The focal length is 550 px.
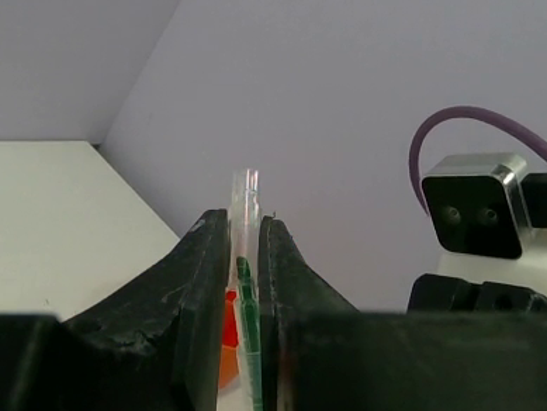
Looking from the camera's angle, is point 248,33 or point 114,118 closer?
point 248,33

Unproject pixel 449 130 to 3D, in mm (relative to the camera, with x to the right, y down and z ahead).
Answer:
(232, -100, 728)

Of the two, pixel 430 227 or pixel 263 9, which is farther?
pixel 263 9

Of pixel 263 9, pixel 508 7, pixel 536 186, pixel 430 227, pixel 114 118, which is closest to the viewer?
pixel 536 186

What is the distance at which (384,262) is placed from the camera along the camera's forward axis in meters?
0.792

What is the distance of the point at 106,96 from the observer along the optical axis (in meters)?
0.922

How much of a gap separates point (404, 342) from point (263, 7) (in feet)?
2.795

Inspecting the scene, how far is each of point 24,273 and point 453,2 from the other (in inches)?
24.74

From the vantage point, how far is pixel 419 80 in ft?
2.419

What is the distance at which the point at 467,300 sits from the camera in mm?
229

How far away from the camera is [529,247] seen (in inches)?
9.41

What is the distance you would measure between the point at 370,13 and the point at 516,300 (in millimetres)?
616

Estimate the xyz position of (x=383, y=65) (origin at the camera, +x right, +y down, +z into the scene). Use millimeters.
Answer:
(152, -194, 756)

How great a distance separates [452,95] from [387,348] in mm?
740

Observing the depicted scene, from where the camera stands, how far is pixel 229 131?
0.881 meters

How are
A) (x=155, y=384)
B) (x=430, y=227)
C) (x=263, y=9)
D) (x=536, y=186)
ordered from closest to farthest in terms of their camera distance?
(x=155, y=384), (x=536, y=186), (x=430, y=227), (x=263, y=9)

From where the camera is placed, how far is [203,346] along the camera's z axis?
0.351ft

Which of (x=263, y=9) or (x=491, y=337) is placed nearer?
(x=491, y=337)

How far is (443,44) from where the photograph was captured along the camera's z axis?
2.350 feet

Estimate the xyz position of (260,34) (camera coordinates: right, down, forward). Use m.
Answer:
(-0.019, -0.263, 0.835)

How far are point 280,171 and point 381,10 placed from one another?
0.275 m

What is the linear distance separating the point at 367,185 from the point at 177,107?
35.0cm

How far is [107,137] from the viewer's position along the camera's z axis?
998mm
